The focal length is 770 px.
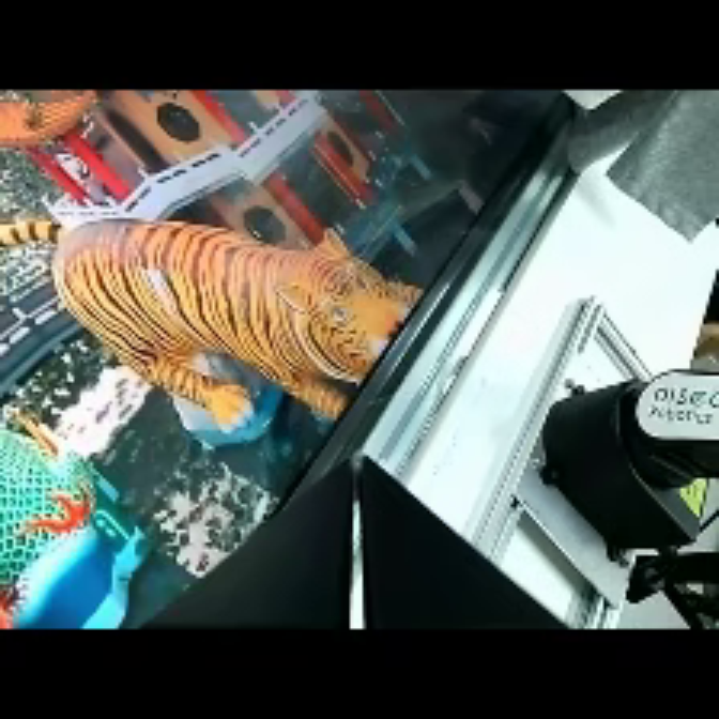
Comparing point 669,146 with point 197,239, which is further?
point 669,146

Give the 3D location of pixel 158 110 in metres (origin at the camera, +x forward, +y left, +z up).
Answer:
(0.479, 0.110, 0.163)

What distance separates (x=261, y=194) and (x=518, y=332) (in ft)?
0.881

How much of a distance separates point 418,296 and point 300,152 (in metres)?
0.143

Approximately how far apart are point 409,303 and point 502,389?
112 mm

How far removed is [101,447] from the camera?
15.66 inches

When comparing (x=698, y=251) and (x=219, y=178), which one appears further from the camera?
(x=698, y=251)

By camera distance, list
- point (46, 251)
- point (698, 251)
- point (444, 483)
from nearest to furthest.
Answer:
1. point (46, 251)
2. point (444, 483)
3. point (698, 251)

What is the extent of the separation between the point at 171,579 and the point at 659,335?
0.618 metres

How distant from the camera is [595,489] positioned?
60.4 cm

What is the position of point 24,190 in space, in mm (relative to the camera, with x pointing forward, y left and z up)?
(408, 165, 96)

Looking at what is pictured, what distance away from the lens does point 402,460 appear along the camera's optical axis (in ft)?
1.768

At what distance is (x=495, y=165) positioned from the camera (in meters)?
0.716

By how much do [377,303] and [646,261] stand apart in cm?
42.6

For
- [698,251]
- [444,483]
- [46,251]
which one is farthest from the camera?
[698,251]

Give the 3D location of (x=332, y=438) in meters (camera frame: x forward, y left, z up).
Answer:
(0.503, 0.002, -0.043)

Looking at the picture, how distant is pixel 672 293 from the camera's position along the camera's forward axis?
0.867 metres

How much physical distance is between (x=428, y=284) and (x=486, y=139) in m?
0.191

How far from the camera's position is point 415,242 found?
2.015 feet

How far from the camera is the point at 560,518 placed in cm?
62.3

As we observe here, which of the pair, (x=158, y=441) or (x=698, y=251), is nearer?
(x=158, y=441)

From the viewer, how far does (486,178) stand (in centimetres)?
70.1

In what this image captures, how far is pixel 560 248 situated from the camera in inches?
29.26
